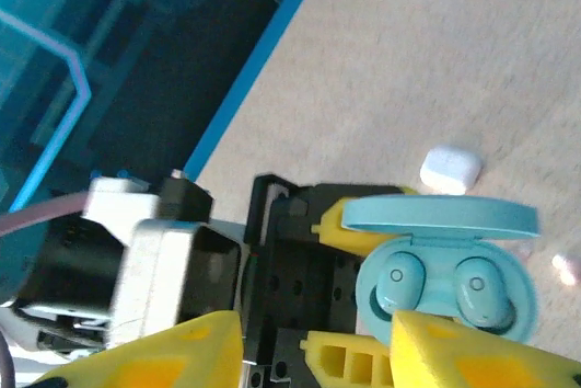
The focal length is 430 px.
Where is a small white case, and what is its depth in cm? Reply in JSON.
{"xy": [450, 169], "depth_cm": 44.1}
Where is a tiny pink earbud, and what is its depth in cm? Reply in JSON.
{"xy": [567, 267], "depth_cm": 34.9}
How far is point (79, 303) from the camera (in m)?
0.196
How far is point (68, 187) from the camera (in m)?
0.704
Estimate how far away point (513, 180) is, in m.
0.417
